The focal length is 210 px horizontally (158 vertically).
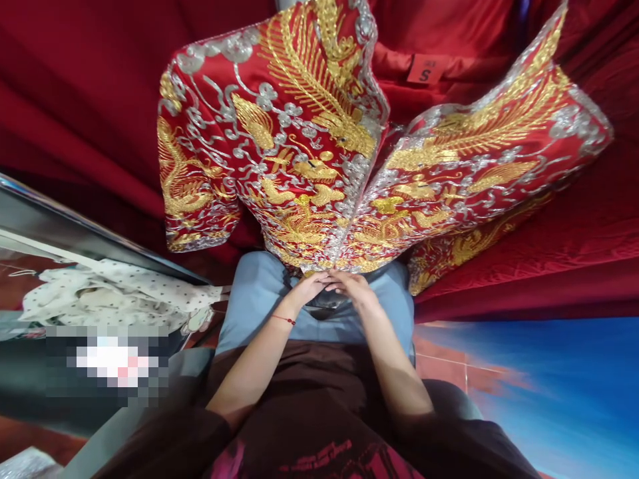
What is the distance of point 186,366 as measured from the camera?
0.38m

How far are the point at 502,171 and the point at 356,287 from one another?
29.9 cm

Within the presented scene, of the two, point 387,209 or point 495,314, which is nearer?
point 387,209

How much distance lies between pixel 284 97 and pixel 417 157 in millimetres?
128

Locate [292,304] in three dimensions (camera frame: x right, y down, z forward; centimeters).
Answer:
(-5.7, 18.5, 45.0)

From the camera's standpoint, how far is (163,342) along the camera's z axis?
1.650 feet

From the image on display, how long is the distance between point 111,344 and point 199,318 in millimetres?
176

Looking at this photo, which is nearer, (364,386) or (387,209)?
(387,209)

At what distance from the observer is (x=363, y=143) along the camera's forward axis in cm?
17.7

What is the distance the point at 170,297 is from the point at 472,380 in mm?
1237

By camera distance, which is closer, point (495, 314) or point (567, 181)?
point (567, 181)

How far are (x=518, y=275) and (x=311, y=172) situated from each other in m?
0.29

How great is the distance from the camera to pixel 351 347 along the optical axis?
0.42m

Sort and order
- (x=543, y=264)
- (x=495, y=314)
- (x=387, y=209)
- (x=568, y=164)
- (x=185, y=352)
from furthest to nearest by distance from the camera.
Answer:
(x=185, y=352) → (x=495, y=314) → (x=387, y=209) → (x=543, y=264) → (x=568, y=164)

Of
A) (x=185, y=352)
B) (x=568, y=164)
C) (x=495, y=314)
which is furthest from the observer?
(x=185, y=352)

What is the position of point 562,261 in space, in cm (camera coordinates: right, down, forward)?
(24.0, 2.9, 20.3)

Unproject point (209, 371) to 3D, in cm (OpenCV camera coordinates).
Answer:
(-20.4, 32.3, 39.0)

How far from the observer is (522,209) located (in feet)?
0.90

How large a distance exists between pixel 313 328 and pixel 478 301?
31.3cm

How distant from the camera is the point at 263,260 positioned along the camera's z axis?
1.847ft

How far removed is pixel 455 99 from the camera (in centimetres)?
16.1

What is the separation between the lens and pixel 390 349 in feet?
1.09

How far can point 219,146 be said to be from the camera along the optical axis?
0.23 meters
